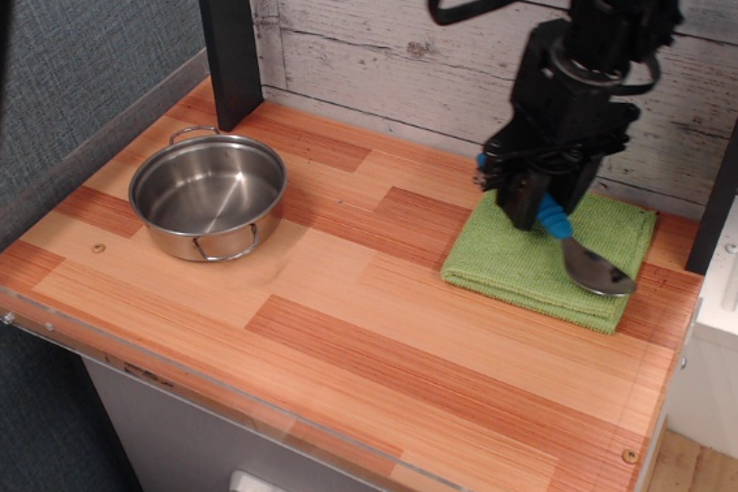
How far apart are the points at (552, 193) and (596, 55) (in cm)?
11.5
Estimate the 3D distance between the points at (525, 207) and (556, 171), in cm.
4.1
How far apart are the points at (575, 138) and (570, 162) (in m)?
0.029
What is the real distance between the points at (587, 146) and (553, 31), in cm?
7.0
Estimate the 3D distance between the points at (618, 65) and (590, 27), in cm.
2.6
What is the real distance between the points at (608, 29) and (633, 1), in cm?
1.8
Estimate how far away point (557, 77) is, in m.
0.404
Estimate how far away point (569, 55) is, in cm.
39.4
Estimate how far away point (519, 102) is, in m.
0.439
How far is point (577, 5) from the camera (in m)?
0.377
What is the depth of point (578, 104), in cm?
40.3
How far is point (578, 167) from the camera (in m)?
0.453
